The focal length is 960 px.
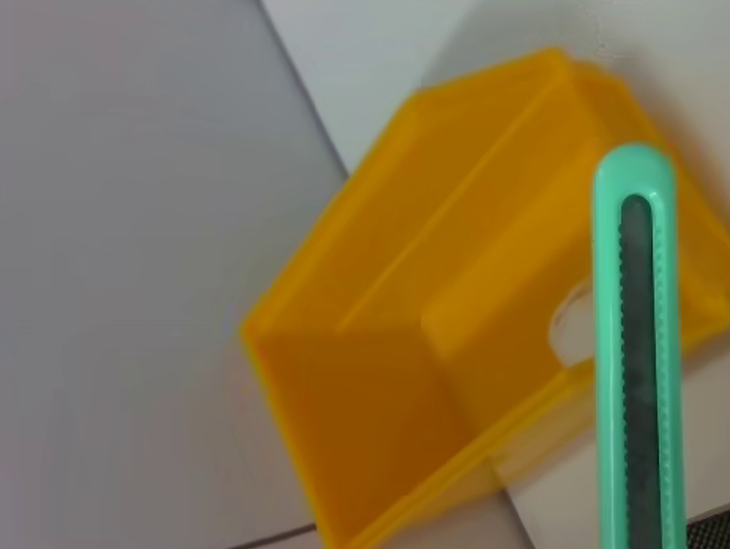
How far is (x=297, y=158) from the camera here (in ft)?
2.043

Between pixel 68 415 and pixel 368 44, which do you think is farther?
pixel 368 44

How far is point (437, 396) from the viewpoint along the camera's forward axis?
54.6cm

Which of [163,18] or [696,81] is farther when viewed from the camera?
[163,18]

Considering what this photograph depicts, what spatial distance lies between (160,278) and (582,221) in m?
0.221

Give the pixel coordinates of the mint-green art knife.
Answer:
(637,395)

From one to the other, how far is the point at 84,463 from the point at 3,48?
0.256 meters

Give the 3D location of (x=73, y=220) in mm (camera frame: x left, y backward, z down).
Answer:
(151, -507, -28)

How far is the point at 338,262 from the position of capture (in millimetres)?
470

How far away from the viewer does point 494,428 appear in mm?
371

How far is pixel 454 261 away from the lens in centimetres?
52.2

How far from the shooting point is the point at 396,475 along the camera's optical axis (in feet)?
1.631

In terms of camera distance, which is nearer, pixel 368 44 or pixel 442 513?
pixel 442 513

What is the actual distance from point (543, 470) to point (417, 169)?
18.8 cm

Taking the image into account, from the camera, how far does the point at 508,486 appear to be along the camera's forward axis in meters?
0.531

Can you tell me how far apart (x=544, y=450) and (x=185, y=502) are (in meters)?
0.171

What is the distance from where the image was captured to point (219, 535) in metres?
0.442

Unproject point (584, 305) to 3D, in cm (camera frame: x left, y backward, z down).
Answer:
(-9.8, -42.5, 1.4)
